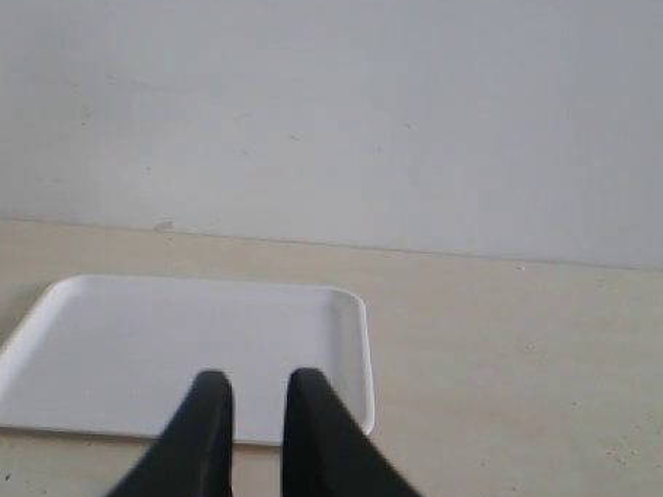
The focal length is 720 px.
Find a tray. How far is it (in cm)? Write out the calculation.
Pixel: (108, 353)
Opposite edges: (1, 349), (371, 369)
Apparent span = sqrt((371 - 1)^2 + (369 - 349)^2) = 371 px
Real span: about 26.0 cm
Depth = focal length * real span / apparent span = 720 * 26.0 / 371 = 50.5 cm
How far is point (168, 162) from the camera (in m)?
0.694
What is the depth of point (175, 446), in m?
0.089
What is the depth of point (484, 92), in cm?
61.9
